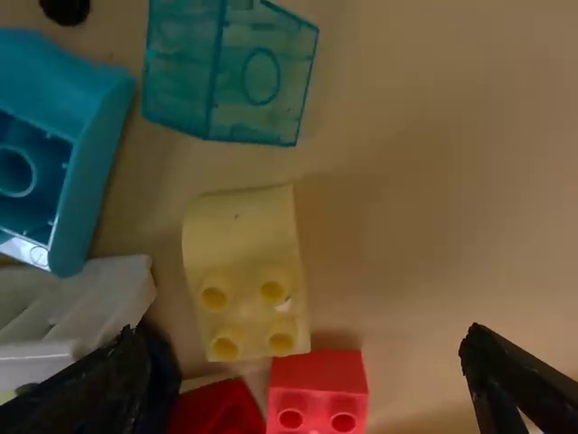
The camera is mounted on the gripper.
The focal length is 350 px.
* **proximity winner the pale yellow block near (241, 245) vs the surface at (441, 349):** The pale yellow block near (241, 245)
